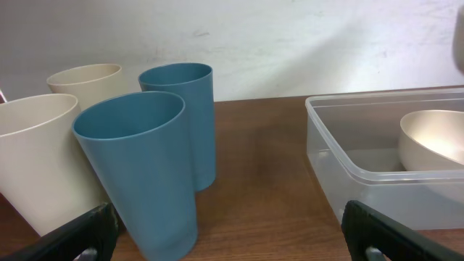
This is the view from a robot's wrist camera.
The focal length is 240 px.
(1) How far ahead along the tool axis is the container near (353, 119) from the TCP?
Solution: Approximately 10.9 inches
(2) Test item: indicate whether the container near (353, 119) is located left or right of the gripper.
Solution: Right
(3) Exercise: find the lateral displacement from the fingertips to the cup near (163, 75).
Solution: Left 3.8 inches
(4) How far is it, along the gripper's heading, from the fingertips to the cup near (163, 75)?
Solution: Approximately 10.2 inches
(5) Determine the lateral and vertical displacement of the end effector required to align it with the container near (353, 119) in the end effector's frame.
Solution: Right 7.7 inches, then down 3.1 inches
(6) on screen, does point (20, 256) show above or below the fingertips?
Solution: Below
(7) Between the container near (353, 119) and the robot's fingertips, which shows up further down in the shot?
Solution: The robot's fingertips
